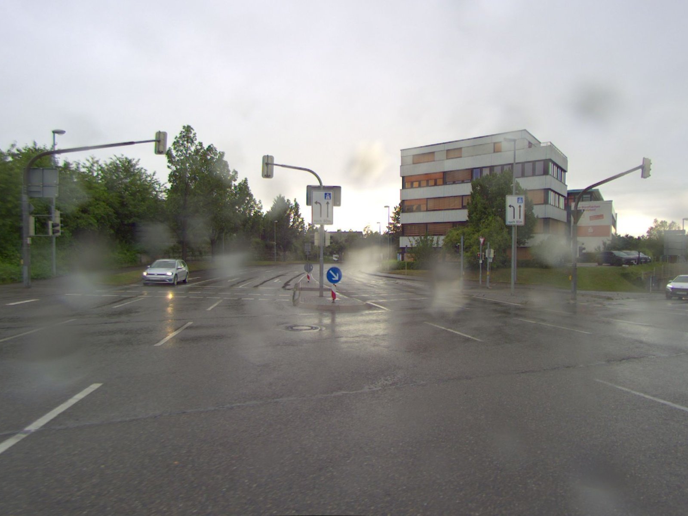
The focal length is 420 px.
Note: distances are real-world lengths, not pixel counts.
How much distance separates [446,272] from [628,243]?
44.4 meters

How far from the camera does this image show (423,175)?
189 feet

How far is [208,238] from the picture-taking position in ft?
191

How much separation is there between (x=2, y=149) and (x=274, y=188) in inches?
886

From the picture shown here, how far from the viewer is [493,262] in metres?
42.3

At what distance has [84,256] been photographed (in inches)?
1114

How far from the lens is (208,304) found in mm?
13832

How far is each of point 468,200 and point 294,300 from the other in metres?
36.1

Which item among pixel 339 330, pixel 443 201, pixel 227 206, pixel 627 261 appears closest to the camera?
pixel 339 330

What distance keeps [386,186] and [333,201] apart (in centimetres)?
247

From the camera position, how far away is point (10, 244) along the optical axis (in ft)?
75.9

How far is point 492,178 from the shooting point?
44.9 meters

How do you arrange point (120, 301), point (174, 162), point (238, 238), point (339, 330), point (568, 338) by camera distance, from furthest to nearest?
point (238, 238)
point (174, 162)
point (339, 330)
point (120, 301)
point (568, 338)

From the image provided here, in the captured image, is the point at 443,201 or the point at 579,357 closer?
the point at 579,357

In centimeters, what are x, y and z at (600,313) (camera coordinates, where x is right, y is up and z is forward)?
(864, -180, 1473)

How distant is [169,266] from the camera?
23100 millimetres

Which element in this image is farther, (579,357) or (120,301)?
(120,301)

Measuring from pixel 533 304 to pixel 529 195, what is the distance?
103 ft

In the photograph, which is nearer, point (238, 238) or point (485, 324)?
point (485, 324)

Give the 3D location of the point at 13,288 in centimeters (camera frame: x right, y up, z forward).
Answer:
(-1305, -116, 1604)

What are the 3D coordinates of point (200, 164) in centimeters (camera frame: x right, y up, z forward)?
(-1284, 798, 3726)

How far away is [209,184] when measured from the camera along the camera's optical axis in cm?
4109

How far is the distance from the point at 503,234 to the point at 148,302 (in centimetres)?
3615
